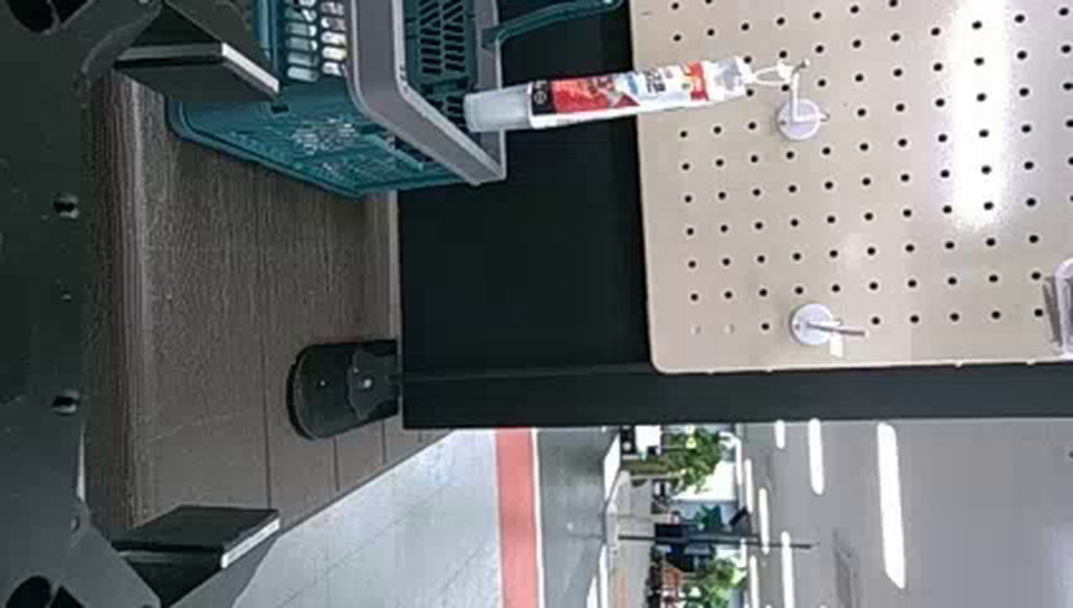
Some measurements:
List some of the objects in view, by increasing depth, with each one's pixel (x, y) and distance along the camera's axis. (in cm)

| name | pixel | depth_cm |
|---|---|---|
| teal plastic basket | [315, 130] | 34.8 |
| white toothpaste tube | [555, 102] | 39.8 |
| black plastic bracket | [332, 388] | 44.2 |
| beige pegboard | [927, 221] | 44.3 |
| white pegboard hook | [813, 325] | 45.3 |
| white pegboard hook | [800, 117] | 45.8 |
| green potted plant | [694, 457] | 385.4 |

